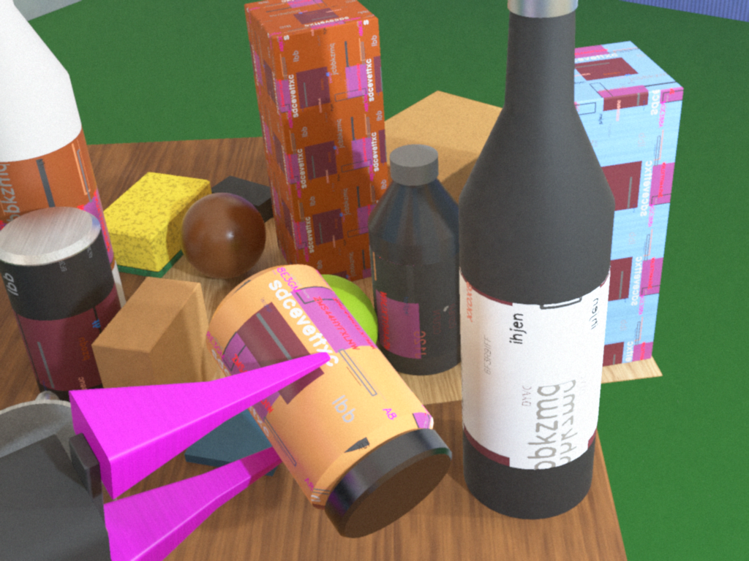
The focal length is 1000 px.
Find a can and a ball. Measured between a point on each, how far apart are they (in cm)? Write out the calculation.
Can: pixel (59, 294), depth ~ 61.2 cm
Ball: pixel (222, 235), depth ~ 74.1 cm
Gap in the image plane ~ 9.1 cm
Depth gap = 74.1 - 61.2 = 12.9 cm
Total distance = sqrt(gap in the image plane**2 + depth gap**2) = sqrt(9.1**2 + 12.9**2) = 15.8 cm
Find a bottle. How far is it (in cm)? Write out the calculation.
Position in the image: (534, 281)
Edges: (459, 259), (610, 259)
Size in the image = 610 - 459 = 151 px
Real size ~ 7.3 cm
Distance from the camera = focal length * real size / size in the image = 1000 * 7.3 / 151 = 48.3 cm
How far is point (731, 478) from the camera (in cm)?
180.8
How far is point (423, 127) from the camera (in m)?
0.875
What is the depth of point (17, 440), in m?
0.548
